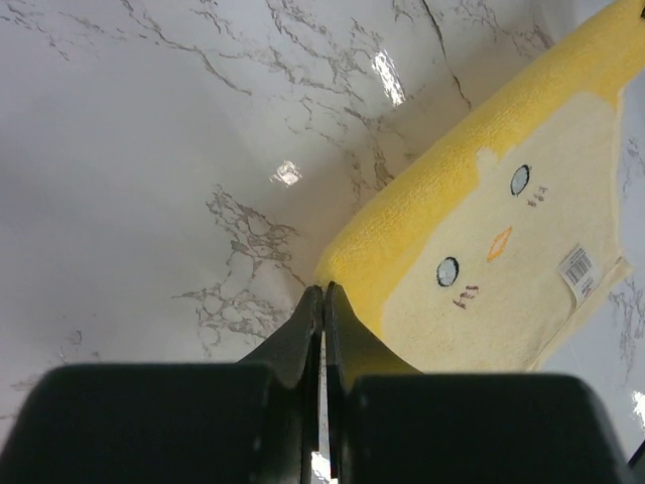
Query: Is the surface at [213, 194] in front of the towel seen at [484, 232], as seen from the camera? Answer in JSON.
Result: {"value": true}
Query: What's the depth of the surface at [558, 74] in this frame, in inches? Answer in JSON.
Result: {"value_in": 7.6}
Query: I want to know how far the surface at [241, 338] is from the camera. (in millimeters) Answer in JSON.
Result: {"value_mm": 204}
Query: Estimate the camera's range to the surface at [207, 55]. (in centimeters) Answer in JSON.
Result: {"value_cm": 17.3}
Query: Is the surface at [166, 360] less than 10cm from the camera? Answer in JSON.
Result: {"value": false}
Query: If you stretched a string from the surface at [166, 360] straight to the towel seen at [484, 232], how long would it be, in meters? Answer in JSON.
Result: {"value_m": 0.198}
